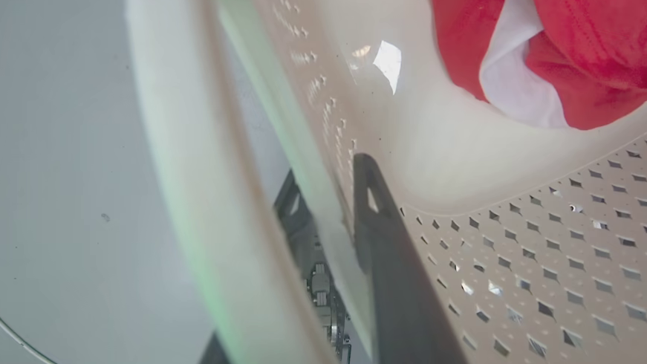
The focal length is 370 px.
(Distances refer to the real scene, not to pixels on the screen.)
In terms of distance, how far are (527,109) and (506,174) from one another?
0.162ft

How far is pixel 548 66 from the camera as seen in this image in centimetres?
19.0

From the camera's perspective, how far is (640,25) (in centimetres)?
16.1

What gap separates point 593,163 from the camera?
0.775 feet

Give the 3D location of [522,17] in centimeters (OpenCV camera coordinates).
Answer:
(10.2, -8.4, 17.2)

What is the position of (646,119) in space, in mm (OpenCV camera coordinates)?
(215, -40, 223)

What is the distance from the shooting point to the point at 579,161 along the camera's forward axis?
0.775 feet

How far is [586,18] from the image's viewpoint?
0.531 ft

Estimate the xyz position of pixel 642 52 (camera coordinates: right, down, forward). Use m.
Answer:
(0.163, -0.065, 0.167)

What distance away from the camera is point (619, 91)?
7.38 inches

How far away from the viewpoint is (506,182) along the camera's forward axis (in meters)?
0.240

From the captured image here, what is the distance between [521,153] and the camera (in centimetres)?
23.3

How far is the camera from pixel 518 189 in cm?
24.3
